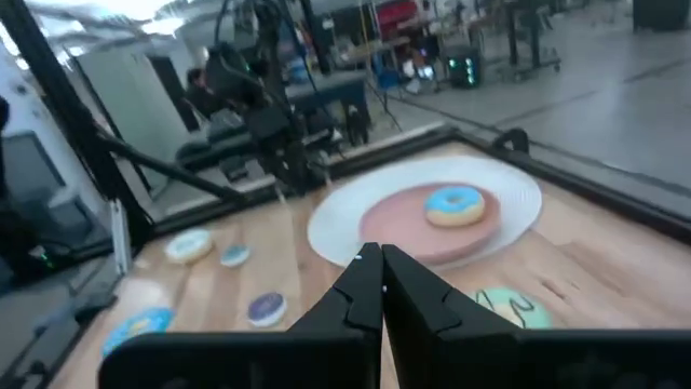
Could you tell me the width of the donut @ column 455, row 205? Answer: roughly 0.077 meters
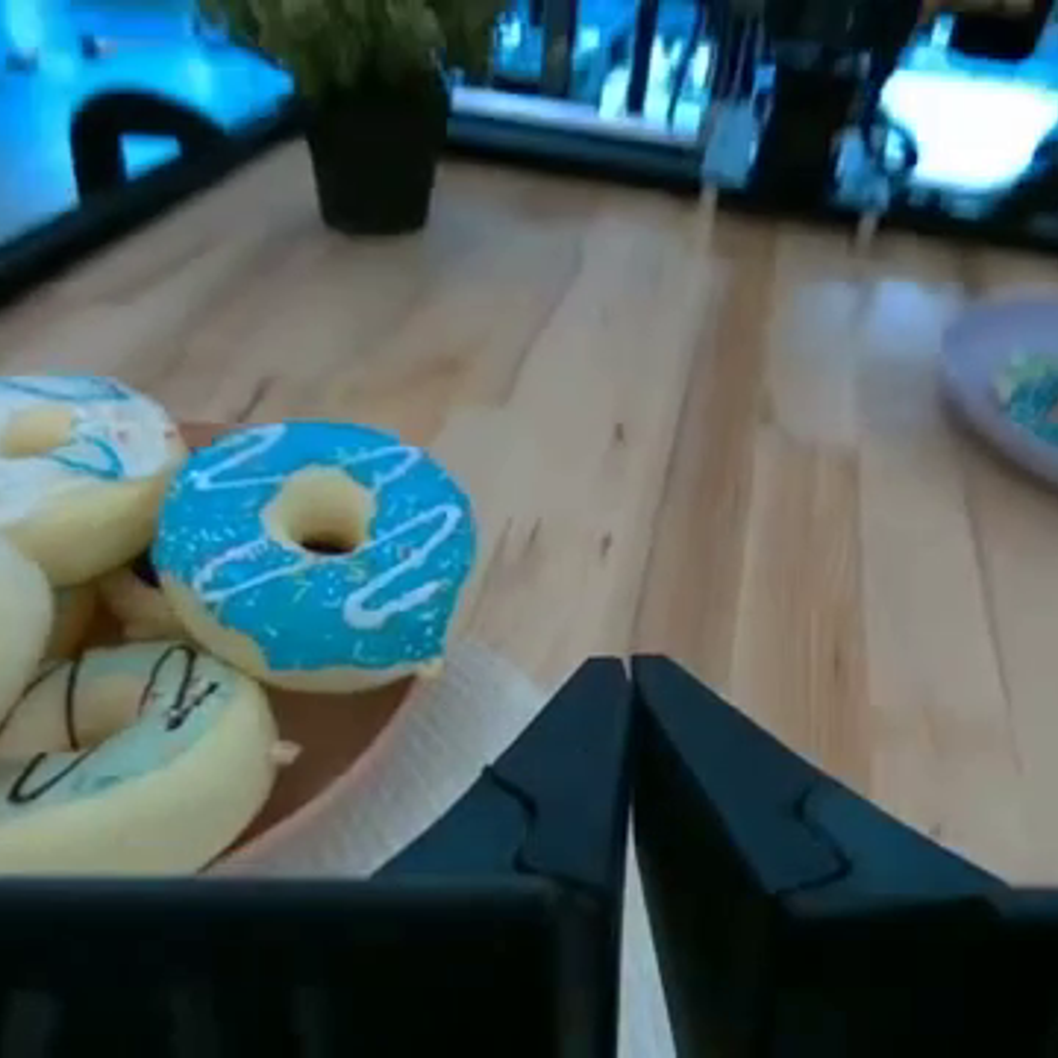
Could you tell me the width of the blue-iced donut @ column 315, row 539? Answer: roughly 0.075 meters
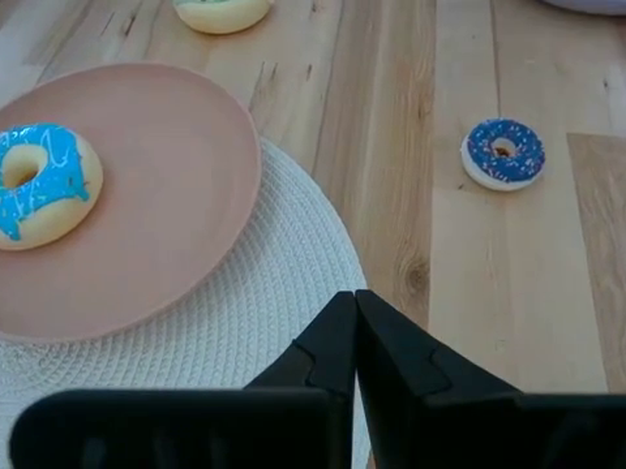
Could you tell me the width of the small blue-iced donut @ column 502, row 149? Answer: roughly 0.048 meters
